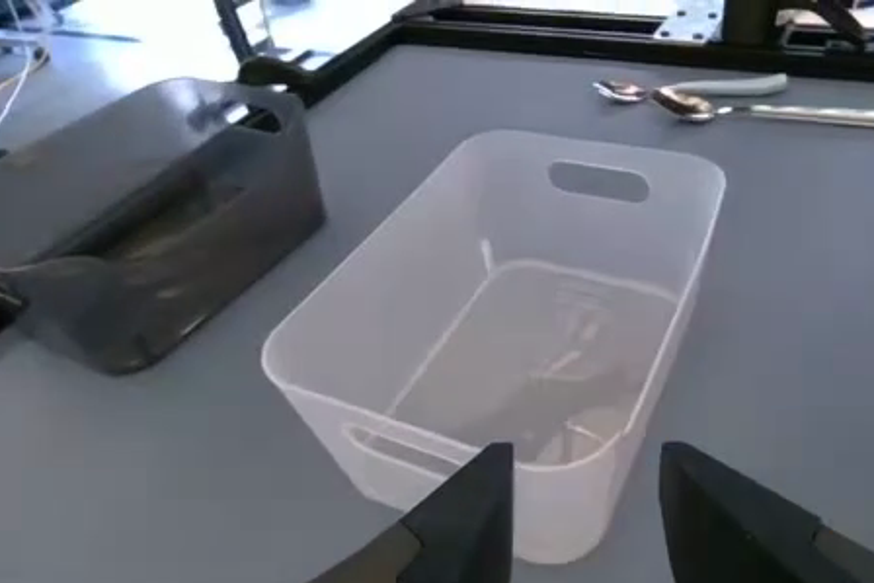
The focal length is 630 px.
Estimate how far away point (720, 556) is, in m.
0.079
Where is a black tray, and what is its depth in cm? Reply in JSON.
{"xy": [131, 215], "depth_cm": 43.7}
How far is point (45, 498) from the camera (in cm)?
29.6
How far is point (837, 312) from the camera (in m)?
0.333
